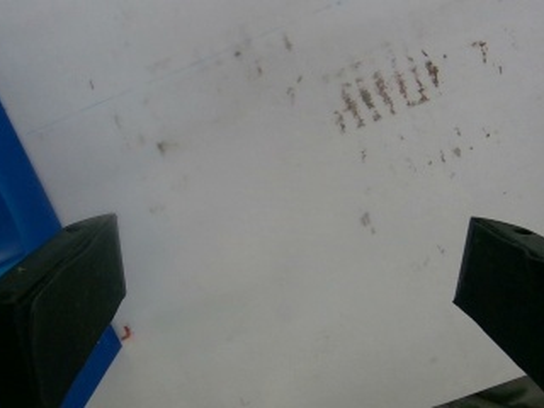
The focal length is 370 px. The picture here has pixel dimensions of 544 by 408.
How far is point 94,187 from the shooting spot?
0.238 meters

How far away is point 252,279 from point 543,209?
21.0cm

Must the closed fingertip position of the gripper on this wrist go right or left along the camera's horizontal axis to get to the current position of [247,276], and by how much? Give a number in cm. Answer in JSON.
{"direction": "left", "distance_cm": 2.1}

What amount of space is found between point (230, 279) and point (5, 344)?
0.203m

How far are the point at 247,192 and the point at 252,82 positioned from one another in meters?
0.071

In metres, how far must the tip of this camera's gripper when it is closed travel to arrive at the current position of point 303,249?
0.147

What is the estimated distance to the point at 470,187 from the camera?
260 millimetres

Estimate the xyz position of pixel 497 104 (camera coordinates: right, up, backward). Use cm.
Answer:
(14.8, 6.6, -25.0)

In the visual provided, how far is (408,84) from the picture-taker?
0.794ft

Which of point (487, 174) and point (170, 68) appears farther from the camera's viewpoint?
point (487, 174)

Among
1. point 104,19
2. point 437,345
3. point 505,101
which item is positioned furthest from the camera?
point 437,345

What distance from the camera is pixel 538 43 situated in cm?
24.4

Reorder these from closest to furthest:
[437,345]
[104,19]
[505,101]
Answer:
[104,19] → [505,101] → [437,345]

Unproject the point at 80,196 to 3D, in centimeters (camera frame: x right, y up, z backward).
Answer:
(-12.7, 0.5, -23.8)

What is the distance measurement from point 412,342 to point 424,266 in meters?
0.060

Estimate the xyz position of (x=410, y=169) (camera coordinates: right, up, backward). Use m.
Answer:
(0.093, 0.023, -0.253)

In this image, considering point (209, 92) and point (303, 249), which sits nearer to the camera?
point (209, 92)

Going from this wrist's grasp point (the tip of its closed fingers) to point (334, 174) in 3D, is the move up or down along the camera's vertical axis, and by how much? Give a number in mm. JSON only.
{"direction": "up", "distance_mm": 27}

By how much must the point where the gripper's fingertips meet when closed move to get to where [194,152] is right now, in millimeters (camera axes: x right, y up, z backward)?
(-54, 41, -125)

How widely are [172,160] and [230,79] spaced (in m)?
0.064

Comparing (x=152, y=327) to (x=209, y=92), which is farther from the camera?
(x=152, y=327)

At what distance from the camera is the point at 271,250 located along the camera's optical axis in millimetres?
256

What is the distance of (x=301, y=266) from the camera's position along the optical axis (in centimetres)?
26.0

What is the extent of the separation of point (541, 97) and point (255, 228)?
208 mm

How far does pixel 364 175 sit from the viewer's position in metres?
0.252

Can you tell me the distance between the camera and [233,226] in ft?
0.823

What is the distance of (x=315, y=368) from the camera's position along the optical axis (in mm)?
277
